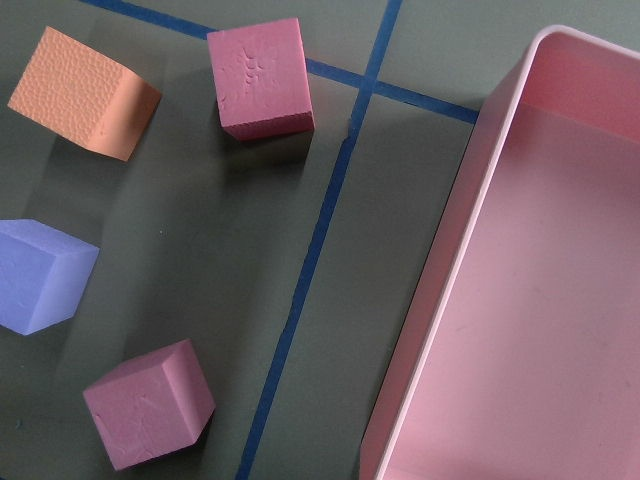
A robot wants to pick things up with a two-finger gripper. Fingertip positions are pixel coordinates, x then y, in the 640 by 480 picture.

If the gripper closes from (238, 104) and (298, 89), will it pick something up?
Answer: No

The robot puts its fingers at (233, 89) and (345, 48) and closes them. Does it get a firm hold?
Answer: No

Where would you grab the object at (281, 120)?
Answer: [[209, 96], [323, 77]]

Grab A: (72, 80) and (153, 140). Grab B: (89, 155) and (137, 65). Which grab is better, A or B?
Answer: B

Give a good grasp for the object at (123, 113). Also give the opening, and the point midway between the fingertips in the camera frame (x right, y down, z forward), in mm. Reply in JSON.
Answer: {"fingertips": [[57, 150], [112, 38]], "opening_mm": 89, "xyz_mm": [-169, -102, 330]}

